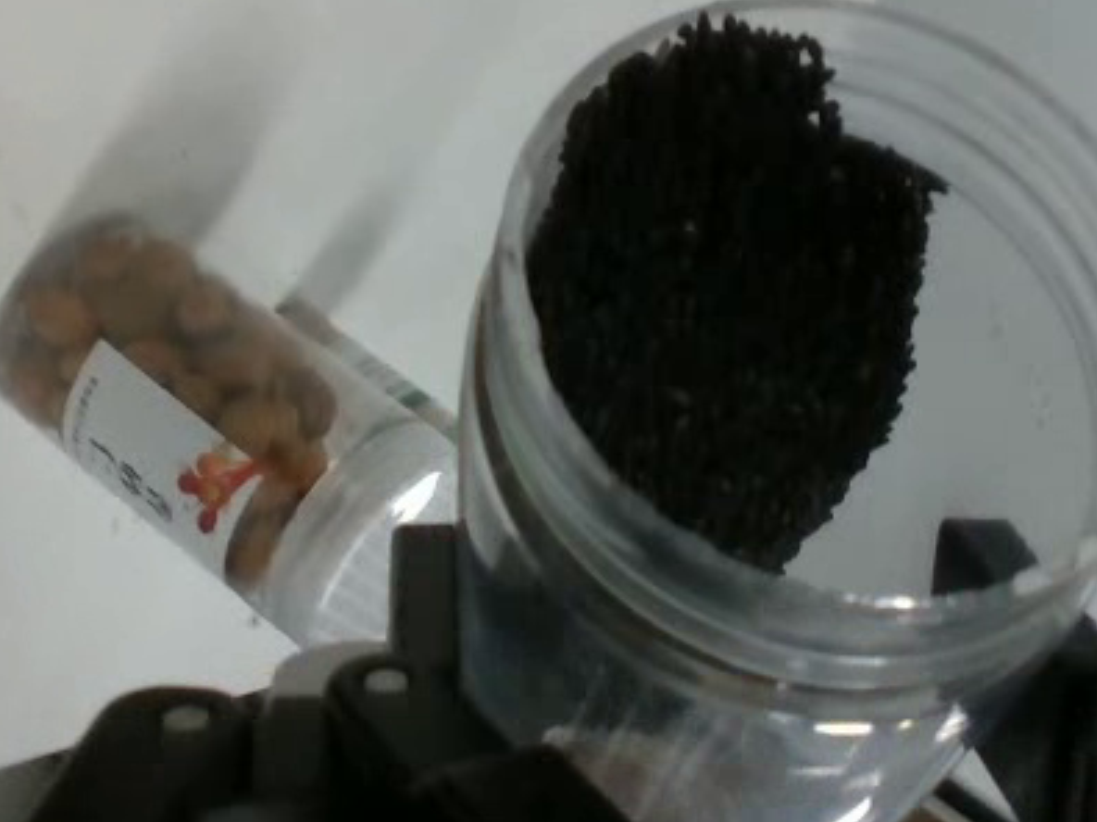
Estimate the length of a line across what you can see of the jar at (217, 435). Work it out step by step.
Physical span: about 6.1 cm
Edges: (149, 519), (300, 334)
Apparent span = sqrt((300 - 149)^2 + (519 - 334)^2) = 239 px
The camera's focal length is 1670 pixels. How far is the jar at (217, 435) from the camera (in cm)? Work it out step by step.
Depth = focal length * physical span / apparent span = 1670 * 6.1 / 239 = 42.6 cm
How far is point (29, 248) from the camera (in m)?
0.437
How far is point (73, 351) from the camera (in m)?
0.432
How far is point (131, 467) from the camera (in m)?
0.425
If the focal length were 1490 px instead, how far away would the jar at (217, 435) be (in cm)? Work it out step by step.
Depth = focal length * physical span / apparent span = 1490 * 6.1 / 239 = 38.0 cm
